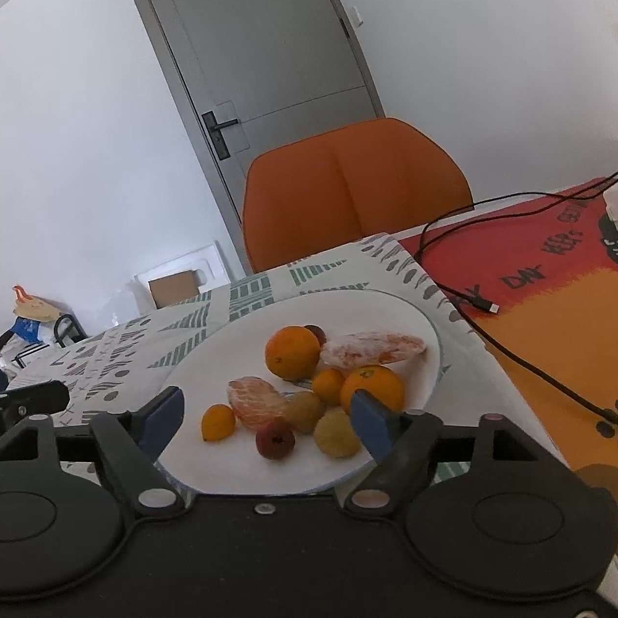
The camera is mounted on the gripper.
[INFO] farther object (the white plate | the red fruit): the white plate
[INFO] est. distance the red-orange mat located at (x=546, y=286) to the small kumquat located at (x=218, y=422): 0.31 m
[INFO] the small kumquat range from camera: 0.24 m
[INFO] the red fruit located at (x=276, y=439) distance from the white plate located at (x=206, y=354): 0.12 m
